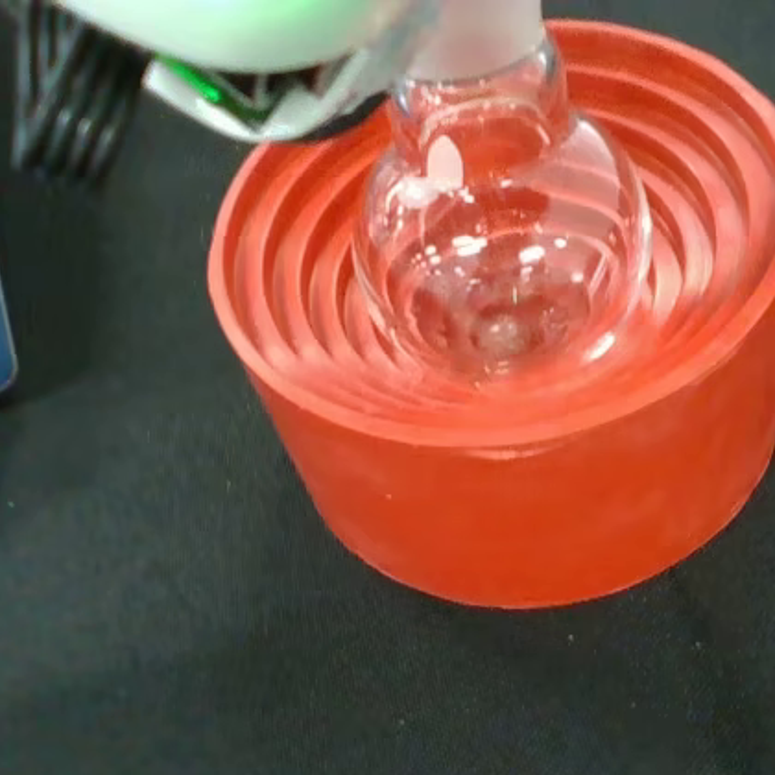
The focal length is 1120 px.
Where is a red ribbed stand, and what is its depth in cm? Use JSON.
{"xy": [530, 502], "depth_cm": 16.5}
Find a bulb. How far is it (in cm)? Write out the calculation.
Position in the image: (500, 253)
Edge pixels: (363, 288), (623, 152)
Apparent size = √((623 - 363)² + (288 - 152)²) = 293 px
Physical size ≈ 4.7 cm
Distance from the camera = focal length × physical size / apparent size = 1120 × 4.7 / 293 = 18.0 cm
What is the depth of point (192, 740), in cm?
18.9
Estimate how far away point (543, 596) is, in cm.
18.8
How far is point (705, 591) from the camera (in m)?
0.189
